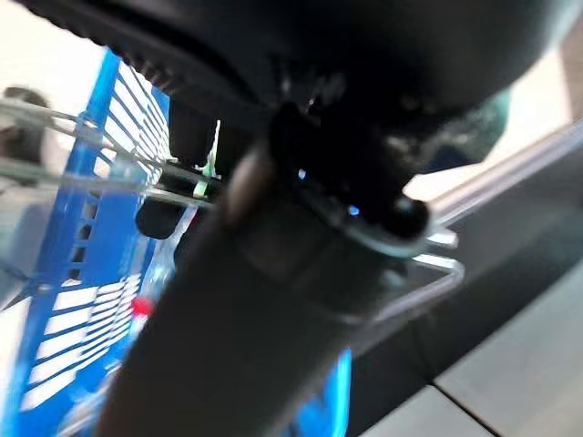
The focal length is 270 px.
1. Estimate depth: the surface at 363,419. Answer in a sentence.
That's 53.3 centimetres.
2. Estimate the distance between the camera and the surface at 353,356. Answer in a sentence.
Its depth is about 51.0 centimetres.
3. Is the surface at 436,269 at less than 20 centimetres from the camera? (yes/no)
no
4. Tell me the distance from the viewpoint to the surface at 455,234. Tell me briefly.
About 54.2 centimetres.
